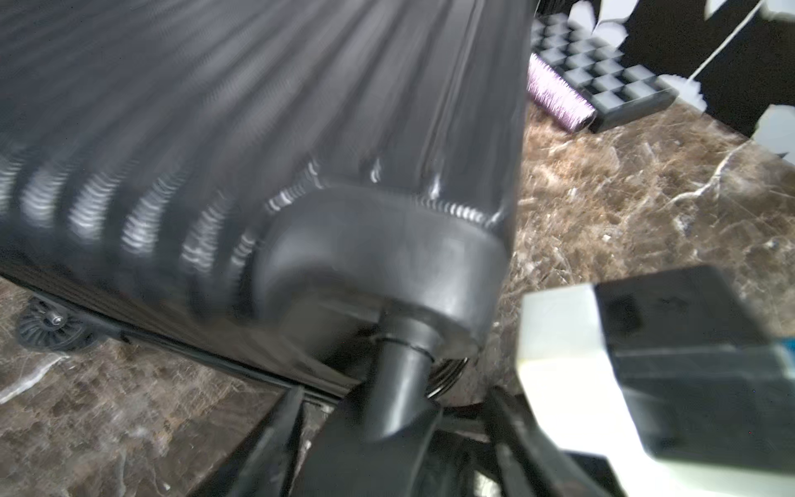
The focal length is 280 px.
The wheel at column 64, row 338 sits 35.3 cm from the gripper's fingertips.
